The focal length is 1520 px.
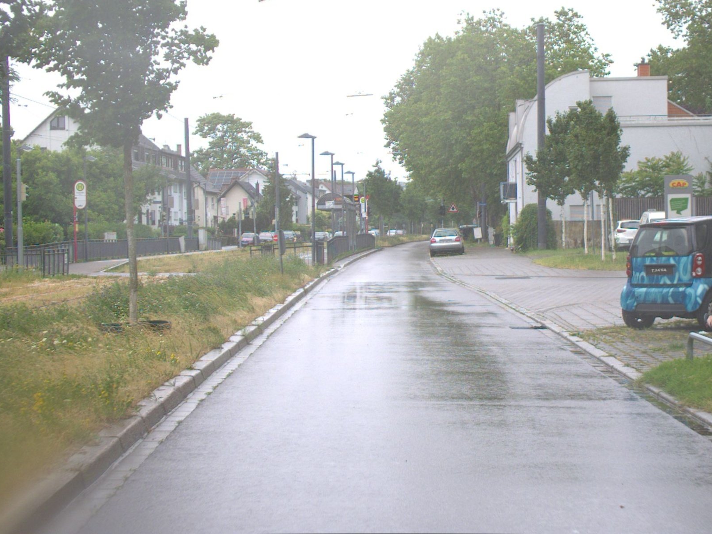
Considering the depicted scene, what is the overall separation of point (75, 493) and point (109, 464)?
0.94 metres

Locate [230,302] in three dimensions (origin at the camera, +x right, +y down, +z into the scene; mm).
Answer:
(-2000, 558, 24374)

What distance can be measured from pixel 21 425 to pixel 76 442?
27.8 inches

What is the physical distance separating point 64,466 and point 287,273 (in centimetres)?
2493

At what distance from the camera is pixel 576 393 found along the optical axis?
13.9m

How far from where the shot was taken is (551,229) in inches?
2959

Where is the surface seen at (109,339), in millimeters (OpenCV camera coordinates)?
(-2526, 736, 15676)

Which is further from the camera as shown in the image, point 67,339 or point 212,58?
point 212,58

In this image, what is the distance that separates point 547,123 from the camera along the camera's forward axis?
260 feet

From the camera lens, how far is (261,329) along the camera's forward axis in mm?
19473

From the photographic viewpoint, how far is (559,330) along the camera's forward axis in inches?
865

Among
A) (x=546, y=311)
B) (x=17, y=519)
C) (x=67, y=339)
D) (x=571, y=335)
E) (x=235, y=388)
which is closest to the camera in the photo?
(x=17, y=519)

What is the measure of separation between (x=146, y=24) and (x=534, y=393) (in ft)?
21.3

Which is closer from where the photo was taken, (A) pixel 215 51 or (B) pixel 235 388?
(B) pixel 235 388

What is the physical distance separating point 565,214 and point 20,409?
69.6 meters

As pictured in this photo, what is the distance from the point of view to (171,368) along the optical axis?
13.9 metres

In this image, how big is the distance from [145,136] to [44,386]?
21.0 feet

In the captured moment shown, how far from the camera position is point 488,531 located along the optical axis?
7.67 m

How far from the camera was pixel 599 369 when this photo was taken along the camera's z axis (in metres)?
16.4

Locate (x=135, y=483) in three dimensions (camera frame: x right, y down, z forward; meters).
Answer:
(-1.27, 1.25, 8.85)

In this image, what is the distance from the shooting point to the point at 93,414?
10.9 meters

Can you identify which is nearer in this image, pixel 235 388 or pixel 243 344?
pixel 235 388

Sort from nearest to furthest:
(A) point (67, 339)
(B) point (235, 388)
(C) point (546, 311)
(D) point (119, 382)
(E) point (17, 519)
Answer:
1. (E) point (17, 519)
2. (D) point (119, 382)
3. (B) point (235, 388)
4. (A) point (67, 339)
5. (C) point (546, 311)
